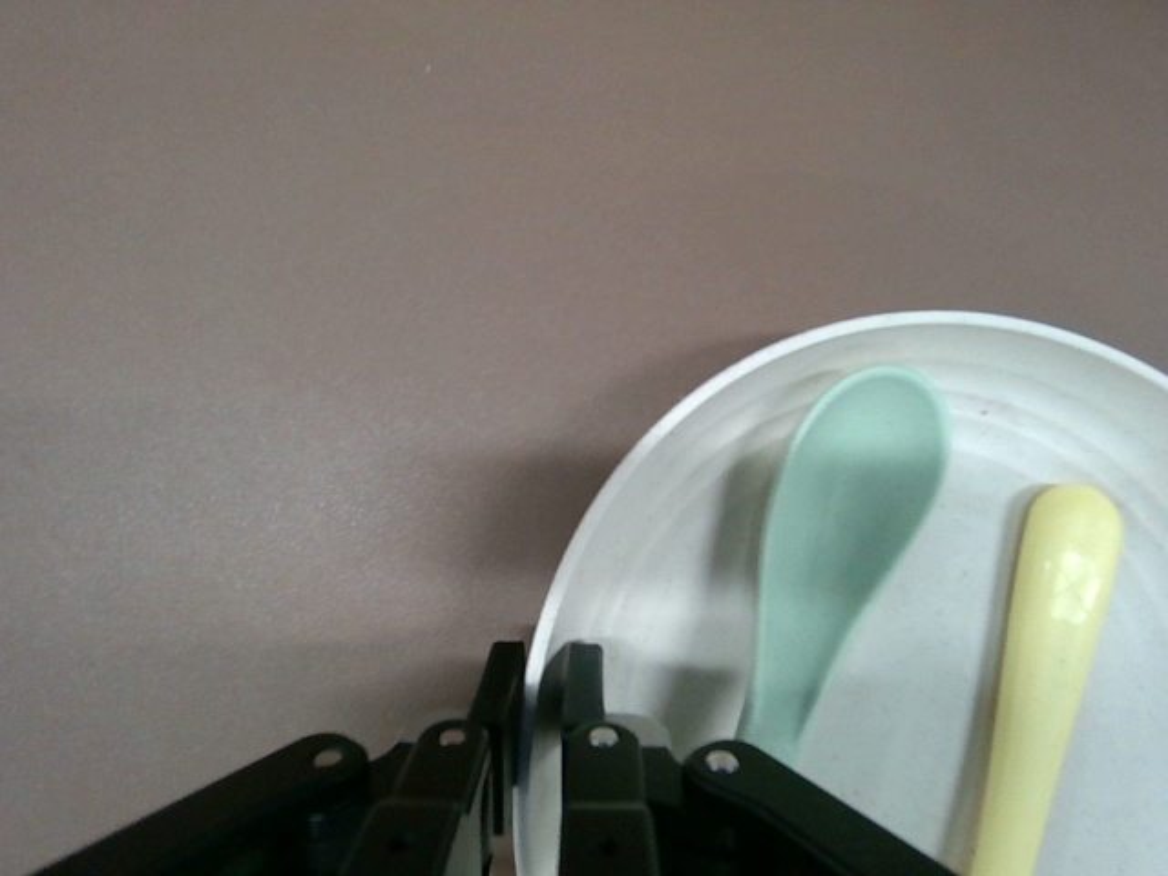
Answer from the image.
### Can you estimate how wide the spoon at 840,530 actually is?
3.3 cm.

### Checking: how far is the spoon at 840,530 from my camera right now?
17.4 cm.

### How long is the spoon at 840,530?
8.7 cm.

